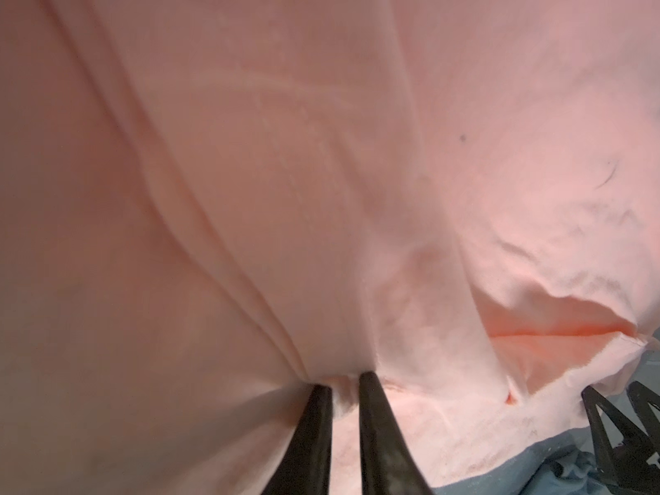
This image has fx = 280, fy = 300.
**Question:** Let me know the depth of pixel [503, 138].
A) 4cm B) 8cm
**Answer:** B)

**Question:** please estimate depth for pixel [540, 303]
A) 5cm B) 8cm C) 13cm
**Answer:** C)

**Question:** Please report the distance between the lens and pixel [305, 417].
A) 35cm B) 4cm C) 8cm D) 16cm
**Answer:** C)

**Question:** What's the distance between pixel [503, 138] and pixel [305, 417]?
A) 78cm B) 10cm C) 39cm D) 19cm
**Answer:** B)

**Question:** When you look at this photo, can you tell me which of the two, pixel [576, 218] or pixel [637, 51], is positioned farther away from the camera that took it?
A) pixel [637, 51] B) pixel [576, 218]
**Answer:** B)

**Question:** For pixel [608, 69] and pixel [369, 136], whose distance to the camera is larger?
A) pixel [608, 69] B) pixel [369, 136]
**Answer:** A)

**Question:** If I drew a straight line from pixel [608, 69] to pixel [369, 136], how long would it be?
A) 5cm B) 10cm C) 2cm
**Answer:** B)

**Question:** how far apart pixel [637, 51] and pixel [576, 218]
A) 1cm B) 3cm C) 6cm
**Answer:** C)

